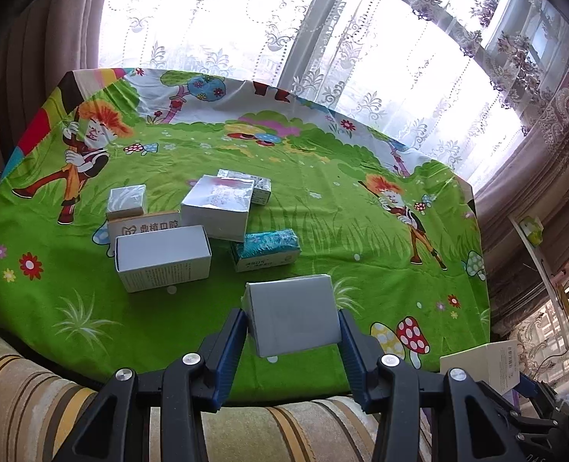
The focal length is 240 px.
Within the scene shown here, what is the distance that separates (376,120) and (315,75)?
23.5 cm

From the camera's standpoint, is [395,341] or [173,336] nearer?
[173,336]

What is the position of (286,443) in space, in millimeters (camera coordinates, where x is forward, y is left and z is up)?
(109, 0, -136)

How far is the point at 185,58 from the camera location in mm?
491

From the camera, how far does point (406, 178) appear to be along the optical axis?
0.57m

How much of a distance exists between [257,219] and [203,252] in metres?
0.12

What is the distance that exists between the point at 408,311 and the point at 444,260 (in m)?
0.20

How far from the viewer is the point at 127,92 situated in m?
0.37

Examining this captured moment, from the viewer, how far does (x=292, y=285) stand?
0.10m

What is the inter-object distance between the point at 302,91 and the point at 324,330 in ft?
2.20

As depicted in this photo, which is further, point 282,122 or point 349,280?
point 282,122

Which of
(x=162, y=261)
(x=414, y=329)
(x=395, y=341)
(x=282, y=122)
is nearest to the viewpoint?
(x=162, y=261)

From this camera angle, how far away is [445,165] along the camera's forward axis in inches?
20.05

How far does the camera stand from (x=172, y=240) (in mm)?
191

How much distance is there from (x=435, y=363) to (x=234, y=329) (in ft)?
0.95

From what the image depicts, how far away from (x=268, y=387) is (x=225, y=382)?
0.13m

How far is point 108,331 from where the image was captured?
0.504 feet

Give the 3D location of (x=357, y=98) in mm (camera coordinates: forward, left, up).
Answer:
(611, -211, 400)

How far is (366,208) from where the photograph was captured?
1.334 feet

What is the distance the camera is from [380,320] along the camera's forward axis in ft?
0.83

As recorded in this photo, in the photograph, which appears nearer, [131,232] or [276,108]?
[131,232]

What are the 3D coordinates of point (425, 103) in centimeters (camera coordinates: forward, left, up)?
(60.7, -45.6, 43.2)

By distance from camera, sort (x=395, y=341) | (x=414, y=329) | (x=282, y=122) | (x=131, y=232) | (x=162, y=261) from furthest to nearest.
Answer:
(x=282, y=122)
(x=414, y=329)
(x=395, y=341)
(x=131, y=232)
(x=162, y=261)
